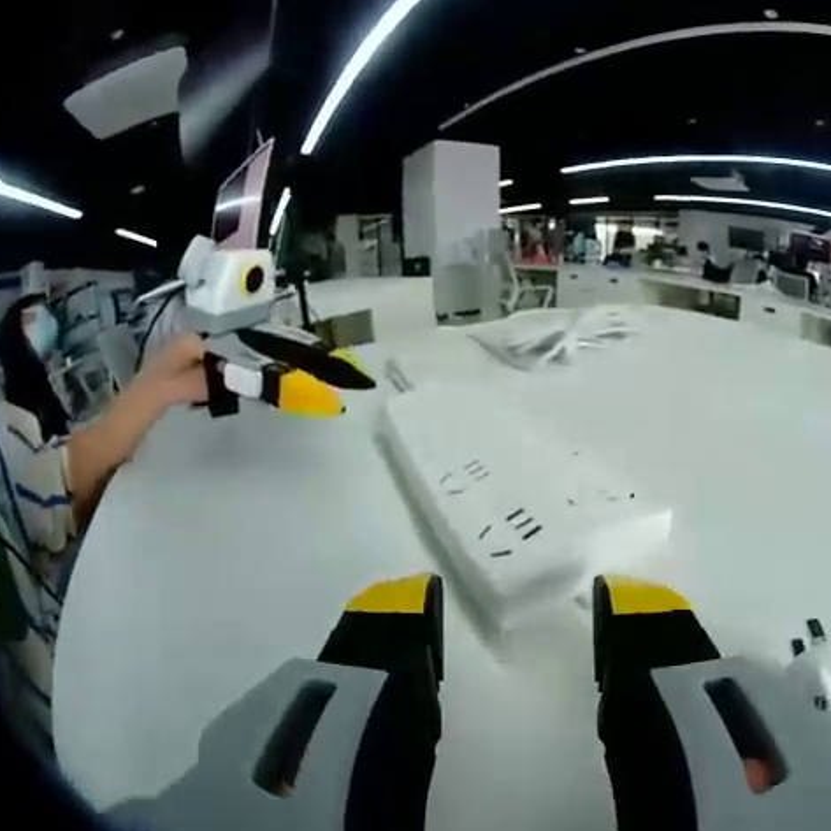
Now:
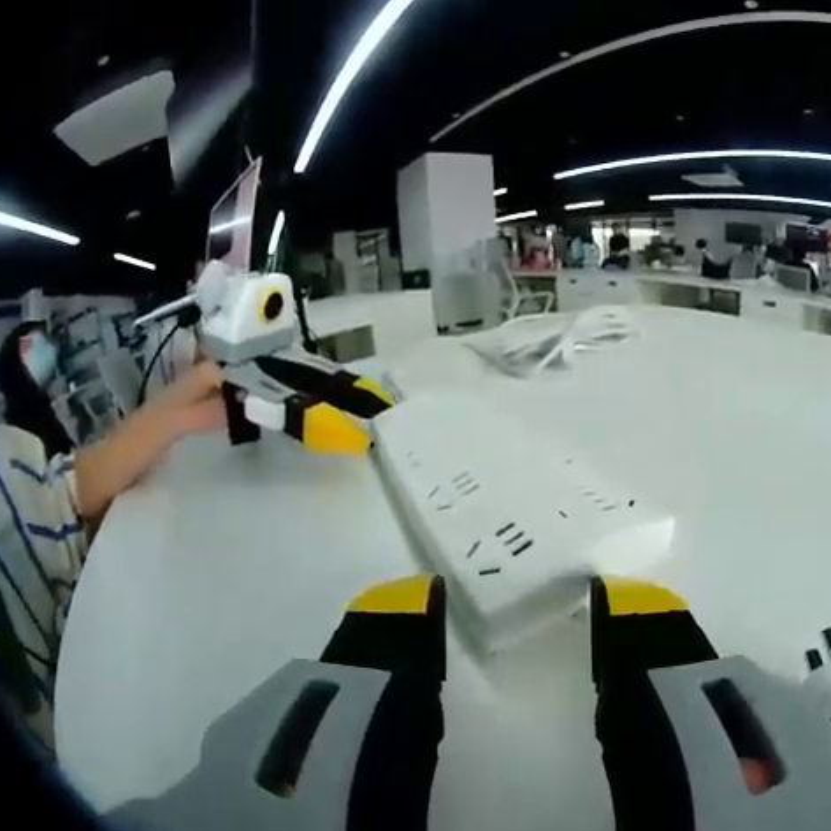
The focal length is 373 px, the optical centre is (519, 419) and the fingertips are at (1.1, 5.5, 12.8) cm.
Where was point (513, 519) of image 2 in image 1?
[523, 505]
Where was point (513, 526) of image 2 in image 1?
[523, 512]
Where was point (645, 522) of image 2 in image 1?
[645, 514]
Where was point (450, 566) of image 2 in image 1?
[461, 548]
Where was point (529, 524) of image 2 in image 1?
[538, 510]
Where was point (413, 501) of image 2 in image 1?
[426, 485]
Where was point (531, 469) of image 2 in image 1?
[531, 462]
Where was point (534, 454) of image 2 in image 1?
[540, 445]
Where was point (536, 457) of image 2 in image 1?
[541, 448]
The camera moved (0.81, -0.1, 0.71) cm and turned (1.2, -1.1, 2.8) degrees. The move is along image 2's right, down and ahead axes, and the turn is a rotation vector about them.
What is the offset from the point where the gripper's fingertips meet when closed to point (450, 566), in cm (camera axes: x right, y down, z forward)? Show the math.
Same point in image 1: (461, 548)
Lens distortion: too large to triangulate
Depth by eye ≈ 13.5 cm
Right of the camera ≈ -2.7 cm
Down from the camera ≈ 5.7 cm
From the fingertips = (right, down, depth) - fingertips = (-2.7, 5.7, 13.5) - (1.1, 5.5, 12.8) = (-3.8, 0.2, 0.7) cm
If I closed now, would that point be between the fingertips? maybe
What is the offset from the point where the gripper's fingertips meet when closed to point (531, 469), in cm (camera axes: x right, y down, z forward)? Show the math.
Same point in image 1: (531, 462)
Lens distortion: small
Corrected for the turn = (531, 462) rotated by (-1.2, 1.1, -2.8) degrees = (540, 469)
Shift in x = 540 - 531 = 9 px, too small to triangulate
Depth by eye ≈ 18.1 cm
Right of the camera = (x - centre x) * depth / focal length = (531 - 519) * 18.1 / 373 = 0.6 cm
Down from the camera = (y - centre y) * depth / focal length = (469 - 419) * 18.1 / 373 = 2.4 cm
From the fingertips = (right, down, depth) - fingertips = (0.6, 2.4, 18.1) - (1.1, 5.5, 12.8) = (-0.5, -3.1, 5.3) cm
If I closed now, would that point be between the fingertips? no
